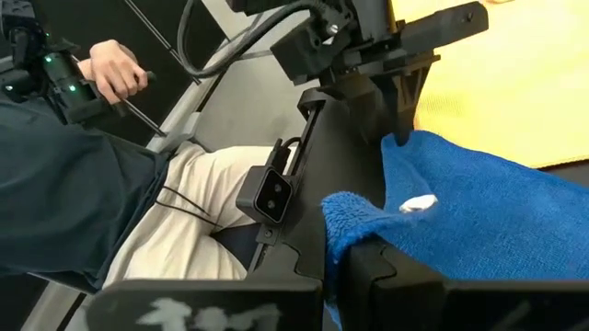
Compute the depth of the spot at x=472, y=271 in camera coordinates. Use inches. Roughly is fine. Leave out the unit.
8
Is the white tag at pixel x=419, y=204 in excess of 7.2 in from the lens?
yes
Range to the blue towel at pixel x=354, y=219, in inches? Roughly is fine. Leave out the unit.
3
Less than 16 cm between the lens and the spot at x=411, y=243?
no
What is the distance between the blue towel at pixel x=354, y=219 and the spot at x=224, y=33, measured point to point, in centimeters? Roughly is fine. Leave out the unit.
278
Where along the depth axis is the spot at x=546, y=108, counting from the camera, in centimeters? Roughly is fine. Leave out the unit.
23
